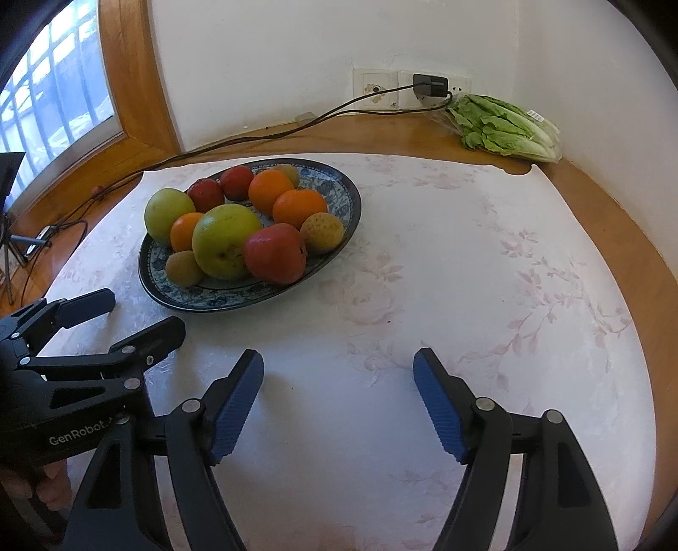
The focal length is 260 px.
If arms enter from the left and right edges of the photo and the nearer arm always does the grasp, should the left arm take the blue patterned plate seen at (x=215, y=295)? yes
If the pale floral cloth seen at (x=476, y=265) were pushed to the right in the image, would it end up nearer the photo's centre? no
